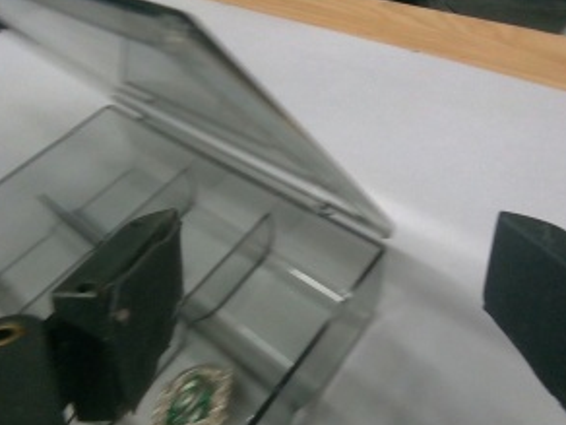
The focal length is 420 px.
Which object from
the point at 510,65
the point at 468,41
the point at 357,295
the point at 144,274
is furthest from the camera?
the point at 468,41

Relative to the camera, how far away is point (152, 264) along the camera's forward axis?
0.227ft

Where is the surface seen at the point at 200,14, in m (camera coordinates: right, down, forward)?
(-0.077, -0.186, 0.397)

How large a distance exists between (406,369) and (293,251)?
75 millimetres

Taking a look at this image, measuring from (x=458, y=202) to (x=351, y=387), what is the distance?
109 millimetres

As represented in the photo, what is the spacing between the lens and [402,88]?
0.924 feet

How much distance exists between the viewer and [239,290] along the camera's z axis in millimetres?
202

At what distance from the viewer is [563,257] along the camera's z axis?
0.248 ft

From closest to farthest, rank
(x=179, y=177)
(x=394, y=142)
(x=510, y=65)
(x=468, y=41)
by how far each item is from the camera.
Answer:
(x=179, y=177) < (x=394, y=142) < (x=510, y=65) < (x=468, y=41)

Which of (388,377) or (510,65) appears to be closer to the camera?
(388,377)

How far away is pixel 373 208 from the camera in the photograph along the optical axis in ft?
0.728

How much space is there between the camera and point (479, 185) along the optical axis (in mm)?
221

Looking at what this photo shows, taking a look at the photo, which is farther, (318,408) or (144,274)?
(318,408)

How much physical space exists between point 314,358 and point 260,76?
0.230 metres

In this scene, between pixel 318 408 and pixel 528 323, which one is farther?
pixel 318 408

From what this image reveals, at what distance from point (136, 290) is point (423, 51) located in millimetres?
338

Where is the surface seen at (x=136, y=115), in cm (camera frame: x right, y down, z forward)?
(-7.9, -5.3, 23.1)

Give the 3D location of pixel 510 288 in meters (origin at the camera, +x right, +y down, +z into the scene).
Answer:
(0.047, 0.016, 0.086)

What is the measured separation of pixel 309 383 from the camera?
0.504 ft

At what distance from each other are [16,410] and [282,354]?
5.68 inches

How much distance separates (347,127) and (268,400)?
0.182 m

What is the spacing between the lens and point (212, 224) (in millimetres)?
230

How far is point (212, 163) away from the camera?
0.202 metres
